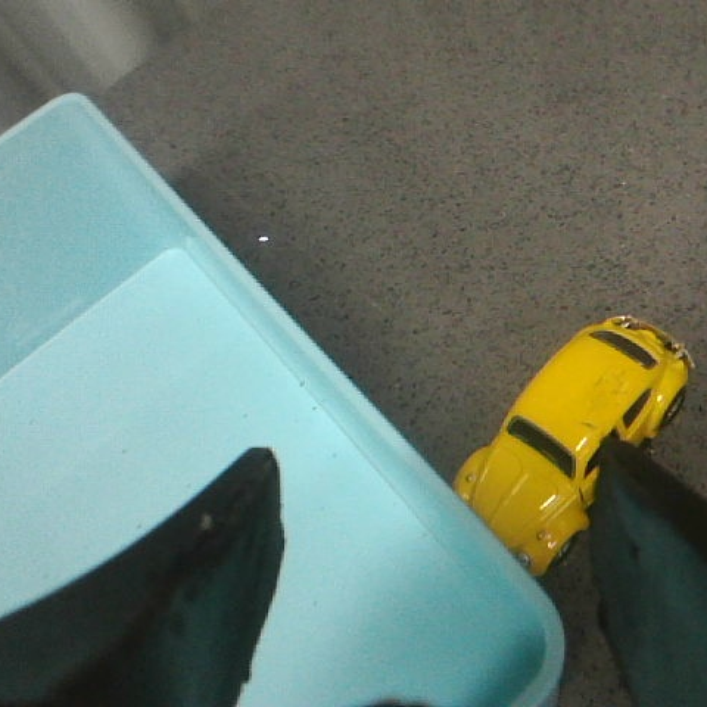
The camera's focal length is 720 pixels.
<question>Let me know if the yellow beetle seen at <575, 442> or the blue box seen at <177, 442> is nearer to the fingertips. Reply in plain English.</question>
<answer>The yellow beetle — that one's closer.</answer>
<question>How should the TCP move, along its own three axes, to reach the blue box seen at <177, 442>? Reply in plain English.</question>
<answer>It's 0.111 m left, 0.094 m down and 0.194 m forward in the gripper's frame.</answer>
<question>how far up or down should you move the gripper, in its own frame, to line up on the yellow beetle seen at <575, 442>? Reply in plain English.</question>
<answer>Shift 0.051 m down.</answer>
